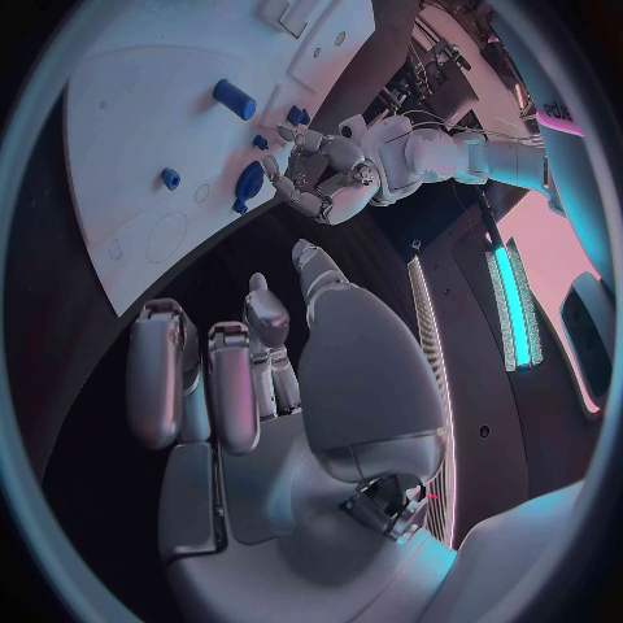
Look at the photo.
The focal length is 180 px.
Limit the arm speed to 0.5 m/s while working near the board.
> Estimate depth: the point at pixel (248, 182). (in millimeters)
242 mm
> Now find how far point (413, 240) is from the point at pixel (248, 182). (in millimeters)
3830 mm
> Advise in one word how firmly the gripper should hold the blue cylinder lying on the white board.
Gently
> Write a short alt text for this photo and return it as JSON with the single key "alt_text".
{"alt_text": "Wrist camera view of a robot hand in the foreground, with another robot hand near blue parts on a white board"}
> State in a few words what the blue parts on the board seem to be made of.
Probably rigid plastic
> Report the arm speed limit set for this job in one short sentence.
The arm speed limit is 0.5 m/s.
